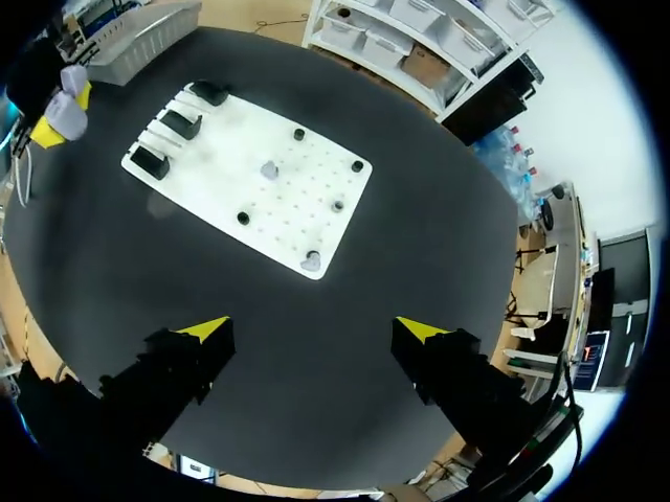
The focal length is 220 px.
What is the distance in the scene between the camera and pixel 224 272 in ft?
0.69

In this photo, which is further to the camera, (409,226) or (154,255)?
(409,226)

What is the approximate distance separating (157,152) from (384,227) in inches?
11.79

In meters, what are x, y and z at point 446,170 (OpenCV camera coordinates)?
(0.205, -0.120, 0.308)

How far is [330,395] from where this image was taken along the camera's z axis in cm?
21.7

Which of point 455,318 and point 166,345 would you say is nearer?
point 166,345

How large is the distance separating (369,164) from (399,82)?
1459 millimetres

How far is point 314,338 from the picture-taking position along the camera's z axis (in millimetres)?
224

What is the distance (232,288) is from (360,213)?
16.5 centimetres

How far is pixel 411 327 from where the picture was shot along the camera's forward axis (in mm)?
89

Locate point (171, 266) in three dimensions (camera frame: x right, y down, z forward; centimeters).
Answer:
(-16.1, 2.4, 19.7)

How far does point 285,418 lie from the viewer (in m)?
0.20

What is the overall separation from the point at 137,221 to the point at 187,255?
0.274 ft

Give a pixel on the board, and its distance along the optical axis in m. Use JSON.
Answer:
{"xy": [226, 186], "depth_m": 0.217}

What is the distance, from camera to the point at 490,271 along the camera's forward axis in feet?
1.02

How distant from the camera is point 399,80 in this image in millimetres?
1169

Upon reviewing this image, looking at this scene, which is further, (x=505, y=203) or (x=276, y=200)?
(x=505, y=203)

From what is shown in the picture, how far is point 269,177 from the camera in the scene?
204 mm
